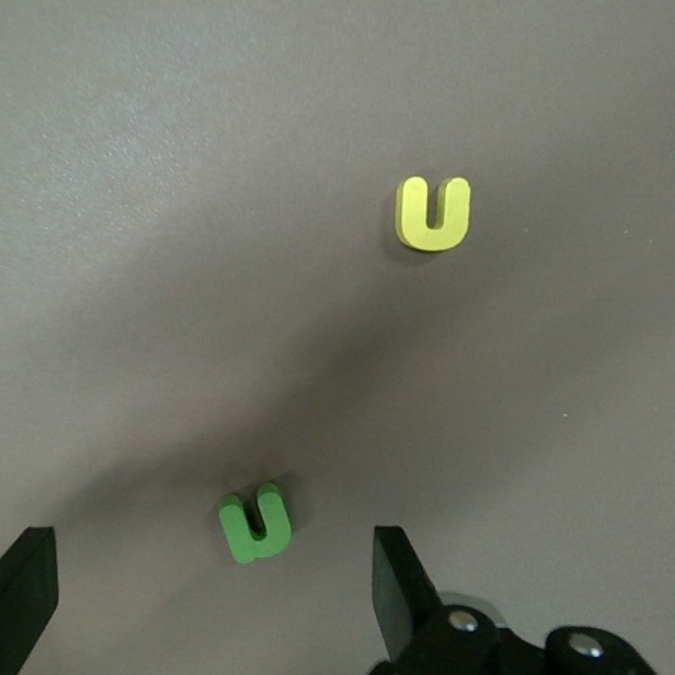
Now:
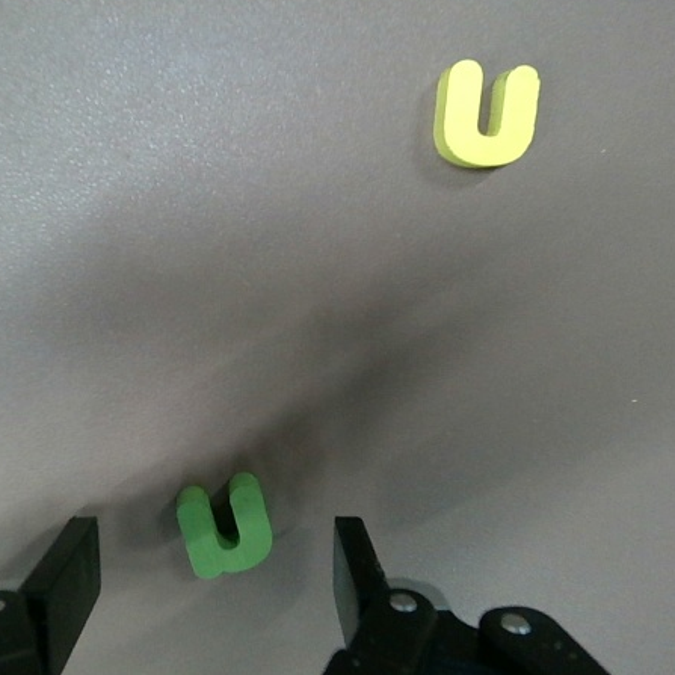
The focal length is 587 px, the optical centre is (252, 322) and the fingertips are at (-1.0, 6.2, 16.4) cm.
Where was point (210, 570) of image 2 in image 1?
[246, 556]
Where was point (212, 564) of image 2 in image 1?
[246, 552]
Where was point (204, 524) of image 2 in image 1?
[240, 522]
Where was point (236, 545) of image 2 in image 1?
[264, 537]
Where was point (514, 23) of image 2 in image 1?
[449, 146]
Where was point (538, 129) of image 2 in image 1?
[470, 224]
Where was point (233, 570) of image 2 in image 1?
[263, 556]
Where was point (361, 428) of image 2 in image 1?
[356, 444]
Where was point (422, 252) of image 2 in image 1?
[393, 308]
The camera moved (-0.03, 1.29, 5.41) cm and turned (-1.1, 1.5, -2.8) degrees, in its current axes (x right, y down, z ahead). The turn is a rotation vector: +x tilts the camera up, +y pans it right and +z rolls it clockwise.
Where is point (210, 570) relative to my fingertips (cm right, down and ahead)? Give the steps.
Match in image 1: (246, 556)
Lens distortion: small
Without the rotation = (246, 556) rotated by (1.1, -1.5, 2.8) degrees = (220, 542)
Parallax in y = 542 - 570 = -28 px
Pixels from centre = 542 - 322 = 220 px
Depth = (focal length * move down - pixels from centre * move ahead) / parallax = (587 * 1.29 - 220 * 5.41) / (-28) = (757.23 - 1190.2) / (-28) = -432.97 / (-28) = 15.5 cm
Right of the camera = (x - centre x) * depth / focal length = (210 - 252) * 15.5 / 587 = -1.1 cm
Down from the camera = (y - centre y) * depth / focal length = (570 - 322) * 15.5 / 587 = 6.5 cm
Offset = (right, down, depth) - fingertips = (-1.1, 6.5, 15.5) - (-1.0, 6.2, 16.4) = (-0.1, 0.3, -0.9) cm
Would closing now pinch that exact spot? yes
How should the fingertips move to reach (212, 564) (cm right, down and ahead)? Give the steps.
Match in image 1: (246, 552)
Lens distortion: small
Without the rotation = (246, 552) rotated by (1.1, -1.5, 2.8) degrees = (220, 538)
Parallax in y = 538 - 564 = -26 px
Pixels from centre = 538 - 322 = 216 px
Depth = (focal length * move down - pixels from centre * move ahead) / parallax = (587 * 1.29 - 216 * 5.41) / (-26) = (757.23 - 1168.56) / (-26) = -411.33 / (-26) = 15.8 cm
Right of the camera = (x - centre x) * depth / focal length = (212 - 252) * 15.8 / 587 = -1.1 cm
Down from the camera = (y - centre y) * depth / focal length = (564 - 322) * 15.8 / 587 = 6.5 cm
Offset = (right, down, depth) - fingertips = (-1.1, 6.5, 15.8) - (-1.0, 6.2, 16.4) = (-0.1, 0.3, -0.6) cm
Would closing now pinch that exact spot? yes
